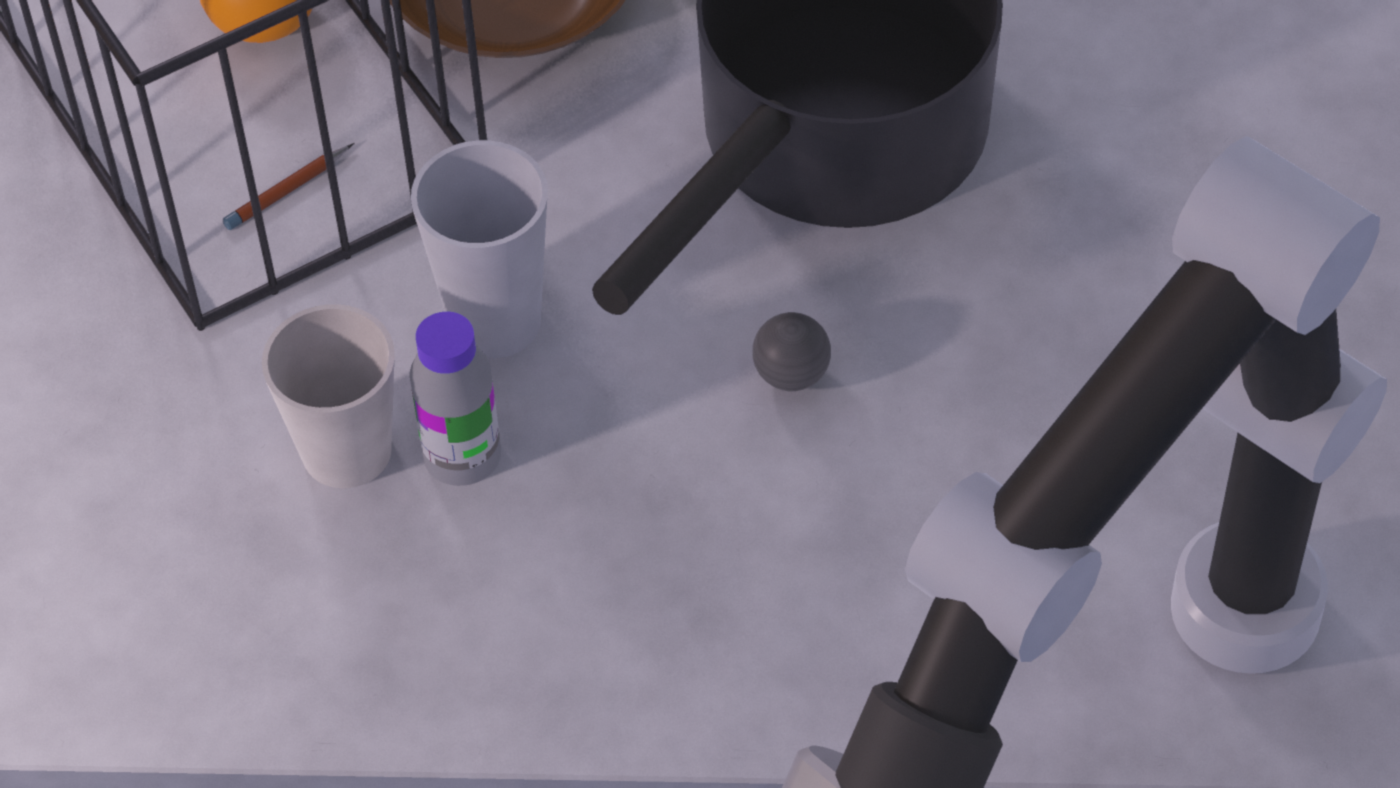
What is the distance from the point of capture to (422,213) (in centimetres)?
171.1

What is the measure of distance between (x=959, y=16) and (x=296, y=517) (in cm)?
48.5

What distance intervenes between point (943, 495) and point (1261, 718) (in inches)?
8.14

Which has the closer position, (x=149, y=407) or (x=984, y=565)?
(x=984, y=565)

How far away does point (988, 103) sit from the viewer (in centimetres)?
181.5

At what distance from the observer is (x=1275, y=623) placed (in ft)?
5.34

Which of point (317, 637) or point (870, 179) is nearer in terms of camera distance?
point (317, 637)

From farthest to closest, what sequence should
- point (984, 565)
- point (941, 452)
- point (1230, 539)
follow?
1. point (941, 452)
2. point (1230, 539)
3. point (984, 565)

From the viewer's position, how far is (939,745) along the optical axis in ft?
4.59

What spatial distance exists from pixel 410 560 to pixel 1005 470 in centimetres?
32.0

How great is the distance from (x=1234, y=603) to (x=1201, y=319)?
1.058ft

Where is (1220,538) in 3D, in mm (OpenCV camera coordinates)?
(259, 72, 1606)

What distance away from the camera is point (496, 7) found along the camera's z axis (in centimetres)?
191.8

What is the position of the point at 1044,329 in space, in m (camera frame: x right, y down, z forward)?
(0.190, -0.035, 1.780)

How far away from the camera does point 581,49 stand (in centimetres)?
190.3

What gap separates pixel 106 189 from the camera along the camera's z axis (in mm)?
1842

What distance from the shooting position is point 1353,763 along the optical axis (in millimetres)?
1622
